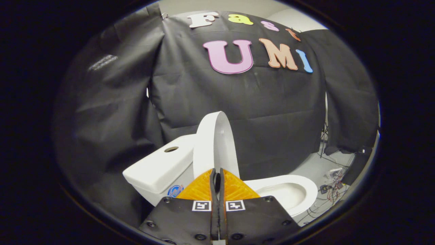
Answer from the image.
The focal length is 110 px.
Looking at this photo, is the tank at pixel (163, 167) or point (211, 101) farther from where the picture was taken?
point (211, 101)
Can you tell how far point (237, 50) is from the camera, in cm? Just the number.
52.9
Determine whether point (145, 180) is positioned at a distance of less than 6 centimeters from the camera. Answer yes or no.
no
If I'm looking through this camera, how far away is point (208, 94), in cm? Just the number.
59.0
